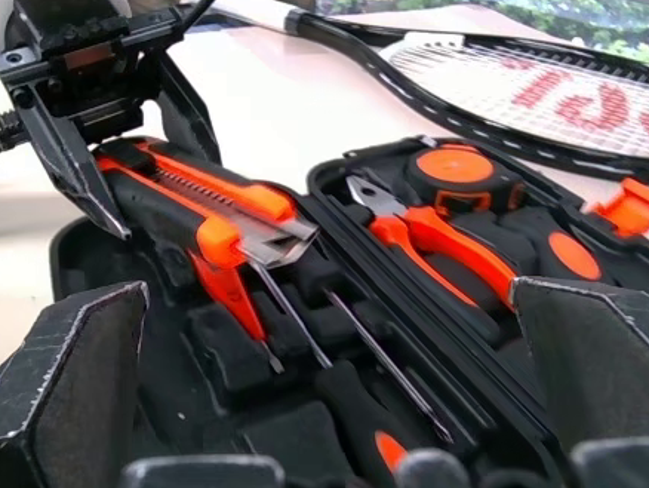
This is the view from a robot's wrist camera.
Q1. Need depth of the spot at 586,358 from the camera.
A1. 8 centimeters.

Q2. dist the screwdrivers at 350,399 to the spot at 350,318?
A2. 5 centimeters.

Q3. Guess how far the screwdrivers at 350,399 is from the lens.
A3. 22 centimeters.

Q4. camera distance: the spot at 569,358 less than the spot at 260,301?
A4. Yep.

